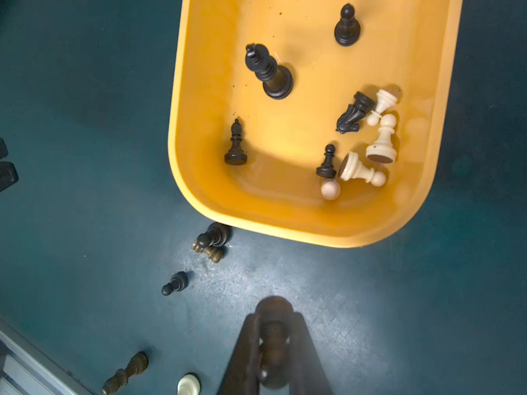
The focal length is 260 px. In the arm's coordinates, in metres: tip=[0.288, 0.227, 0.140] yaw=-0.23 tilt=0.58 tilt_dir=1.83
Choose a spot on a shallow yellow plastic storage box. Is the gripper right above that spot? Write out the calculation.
Shallow yellow plastic storage box: at (241, 9)
Where the gripper would land: (266, 332)
Offset right in the picture ≈ -0.058 m
Offset up in the picture ≈ 0.197 m
Picture right, in the arm's axes = (cos(yaw), sin(yaw)) = (cos(-0.23), sin(-0.23)) = (0.974, -0.228)
Picture up, in the arm's axes = (-sin(yaw), cos(yaw)) = (0.228, 0.974)
Move = offset right × picture right + offset up × picture up = -0.058 × (0.974, -0.228) + 0.197 × (0.228, 0.974) = (-0.012, 0.205) m
New position = tip + move = (0.288, 0.227) + (-0.012, 0.205) = (0.276, 0.432) m
Distance to move = √((-0.012)² + 0.205²) = 0.205 m
Lined up (within 0.02 m)? 0.205 ≥ 0.02, so no
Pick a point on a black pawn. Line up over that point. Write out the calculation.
Black pawn: at (347, 29)
Where the gripper would land: (266, 332)
Offset right in the picture ≈ 0.030 m
Offset up in the picture ≈ 0.163 m
Picture right, in the arm's axes = (cos(yaw), sin(yaw)) = (cos(-0.23), sin(-0.23)) = (0.974, -0.228)
Picture up, in the arm's axes = (-sin(yaw), cos(yaw)) = (0.228, 0.974)
Move = offset right × picture right + offset up × picture up = 0.030 × (0.974, -0.228) + 0.163 × (0.228, 0.974) = (0.066, 0.152) m
New position = tip + move = (0.288, 0.227) + (0.066, 0.152) = (0.354, 0.379) m
Distance to move = √(0.066² + 0.152²) = 0.166 m
Lined up already (within 0.02 m)? 0.166 ≥ 0.02, so no
